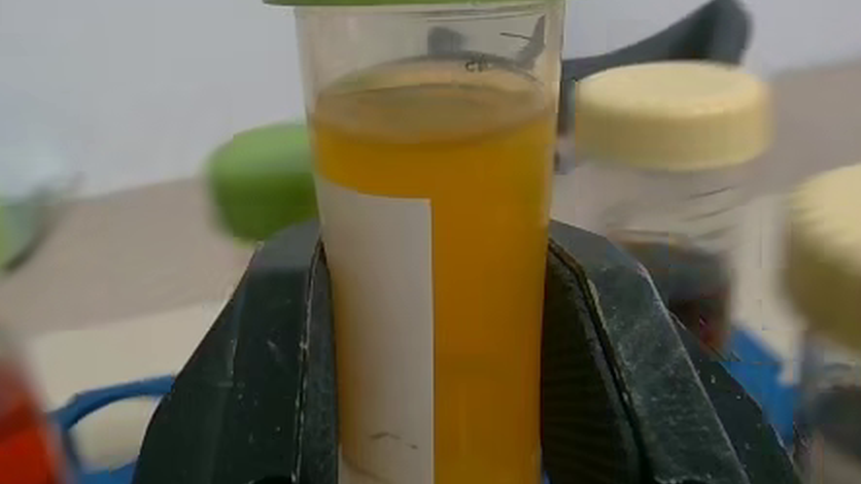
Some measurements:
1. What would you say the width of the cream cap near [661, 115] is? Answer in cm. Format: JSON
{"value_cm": 3.6}
